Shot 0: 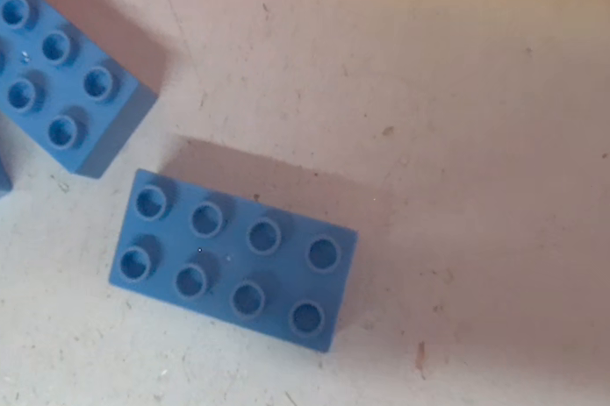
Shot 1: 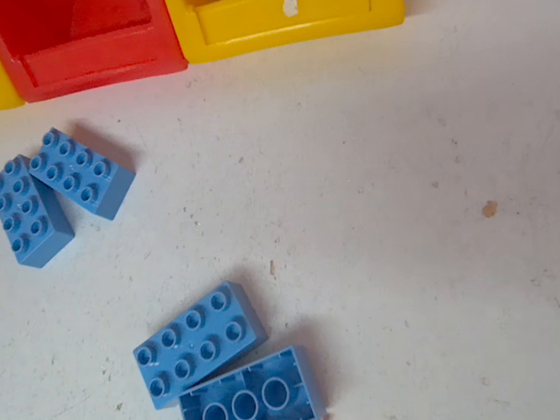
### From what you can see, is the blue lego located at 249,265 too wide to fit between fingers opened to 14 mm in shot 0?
yes

